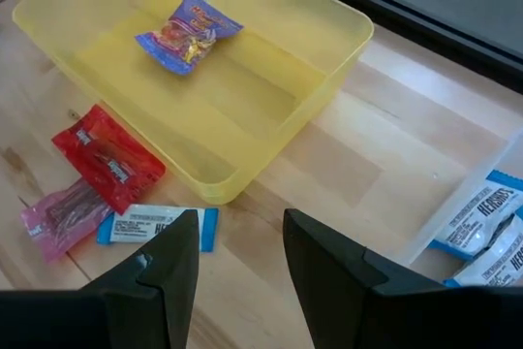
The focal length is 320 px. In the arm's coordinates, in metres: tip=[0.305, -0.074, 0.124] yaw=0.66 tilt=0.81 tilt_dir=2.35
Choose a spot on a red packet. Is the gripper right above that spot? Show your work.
Red packet: pixel (118, 166)
Where the gripper would land: (257, 276)
Gap right in the image ≈ -0.108 m
Gap up in the image ≈ 0.085 m
Image right, in the arm's axes = (cos(yaw), sin(yaw)) = (cos(0.66), sin(0.66)) = (0.790, 0.613)
Image up, in the arm's axes = (-sin(yaw), cos(yaw)) = (-0.613, 0.790)
Move = gap right × image right + gap up × image up = -0.108 × (0.790, 0.613) + 0.085 × (-0.613, 0.790) = (-0.137, 0.001) m
New position = tip + move = (0.305, -0.074) + (-0.137, 0.001) = (0.168, -0.073) m
Length of the move = √((-0.137)² + 0.001²) = 0.137 m
Lined up (within 0.02 m)? 0.137 ≥ 0.02, so no
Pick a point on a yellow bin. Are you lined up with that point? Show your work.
Yellow bin: pixel (219, 116)
Where the gripper would land: (257, 276)
Gap right in the image ≈ -0.028 m
Gap up in the image ≈ 0.139 m
Image right, in the arm's axes = (cos(yaw), sin(yaw)) = (cos(0.66), sin(0.66)) = (0.790, 0.613)
Image up, in the arm's axes = (-sin(yaw), cos(yaw)) = (-0.613, 0.790)
Move = gap right × image right + gap up × image up = -0.028 × (0.790, 0.613) + 0.139 × (-0.613, 0.790) = (-0.107, 0.093) m
New position = tip + move = (0.305, -0.074) + (-0.107, 0.093) = (0.198, 0.019) m
Length of the move = √((-0.107)² + 0.093²) = 0.142 m
Lined up (within 0.02 m)? 0.142 ≥ 0.02, so no
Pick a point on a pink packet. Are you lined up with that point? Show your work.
Pink packet: pixel (67, 216)
Where the gripper would land: (257, 276)
Gap right in the image ≈ -0.147 m
Gap up in the image ≈ 0.045 m
Image right, in the arm's axes = (cos(yaw), sin(yaw)) = (cos(0.66), sin(0.66)) = (0.790, 0.613)
Image up, in the arm's axes = (-sin(yaw), cos(yaw)) = (-0.613, 0.790)
Move = gap right × image right + gap up × image up = -0.147 × (0.790, 0.613) + 0.045 × (-0.613, 0.790) = (-0.144, -0.055) m
New position = tip + move = (0.305, -0.074) + (-0.144, -0.055) = (0.161, -0.129) m
Length of the move = √((-0.144)² + (-0.055)²) = 0.154 m
Lined up (within 0.02 m)? 0.154 ≥ 0.02, so no
